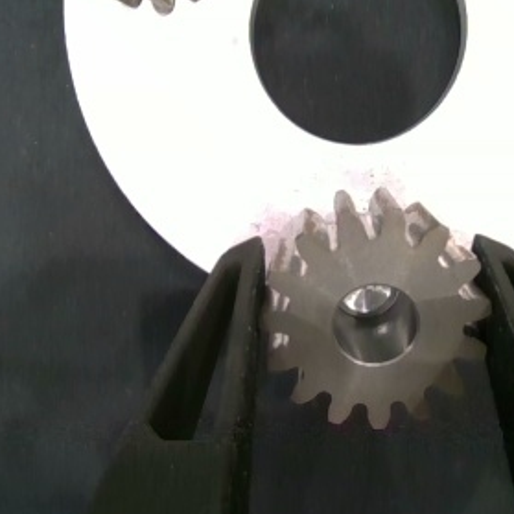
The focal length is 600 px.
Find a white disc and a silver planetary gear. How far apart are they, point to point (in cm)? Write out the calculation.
White disc: pixel (218, 166), depth ≈ 14.6 cm
Silver planetary gear: pixel (365, 332), depth ≈ 11.5 cm
Difference across the image ≈ 5.0 cm
Depth difference = 14.6 − 11.5 = 3.1 cm
Total distance = √(difference across the image² + depth difference²) = √(5.0² + 3.1²) = 5.9 cm
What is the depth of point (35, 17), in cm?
14.6
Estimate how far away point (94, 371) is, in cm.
17.2
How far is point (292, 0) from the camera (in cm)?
14.2
